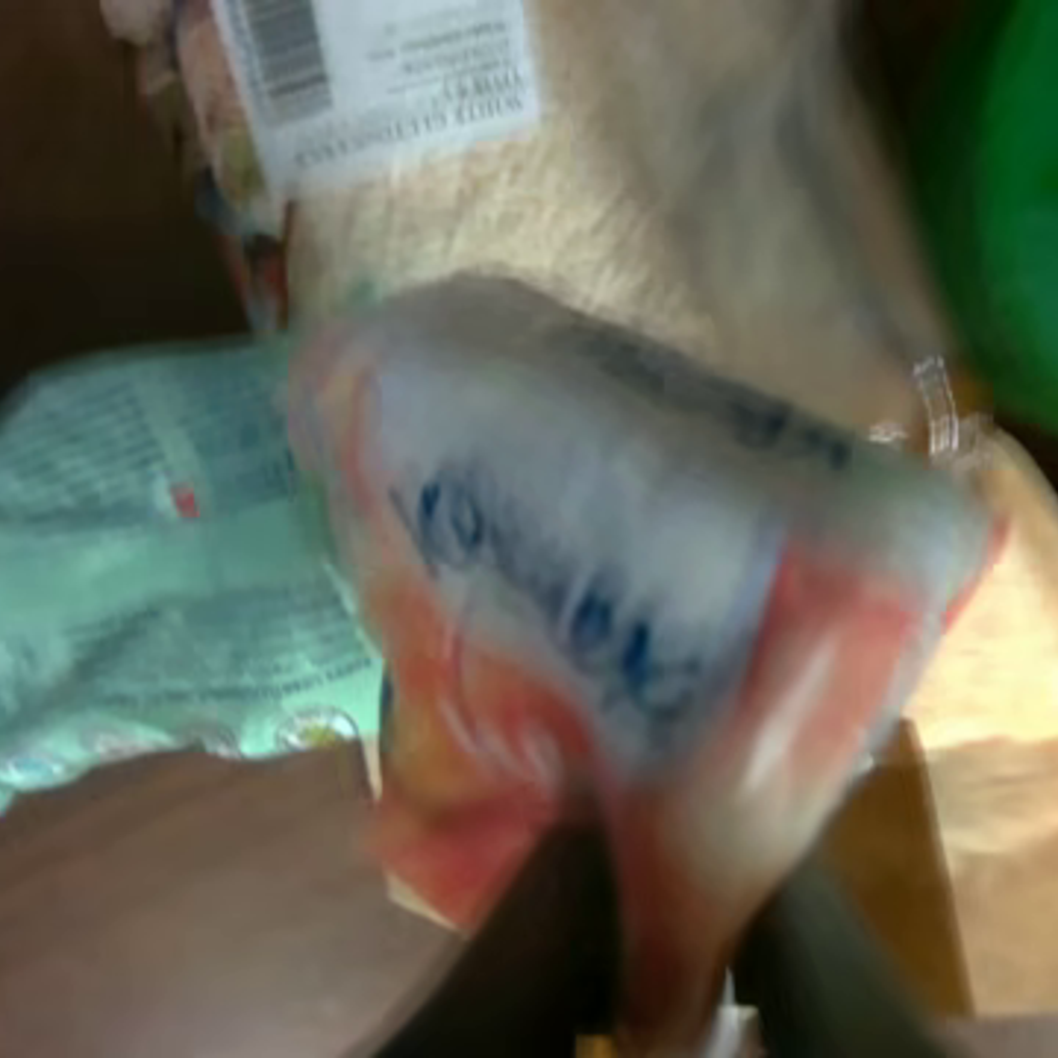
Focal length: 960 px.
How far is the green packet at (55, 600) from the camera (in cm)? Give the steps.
Actual size: about 6.3 cm
Edge pixels: (17, 394), (86, 767)
Apparent size = sqrt((86 - 17)^2 + (767 - 394)^2) = 379 px
Depth = focal length * actual size / apparent size = 960 * 6.3 / 379 = 16.0 cm
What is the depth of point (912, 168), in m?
0.119
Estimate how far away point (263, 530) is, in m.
0.149
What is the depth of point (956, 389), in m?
0.125
